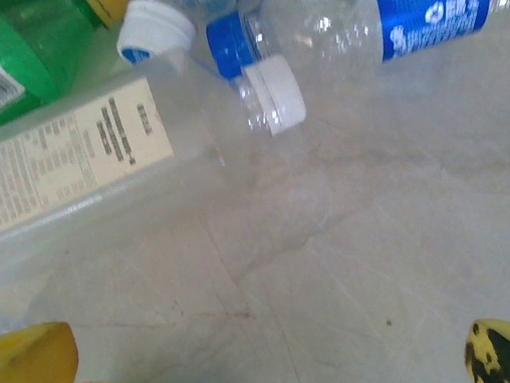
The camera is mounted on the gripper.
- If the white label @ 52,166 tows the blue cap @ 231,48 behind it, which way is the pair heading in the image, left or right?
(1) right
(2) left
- (2) left
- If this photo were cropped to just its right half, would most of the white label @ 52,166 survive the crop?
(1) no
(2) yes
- (1) no
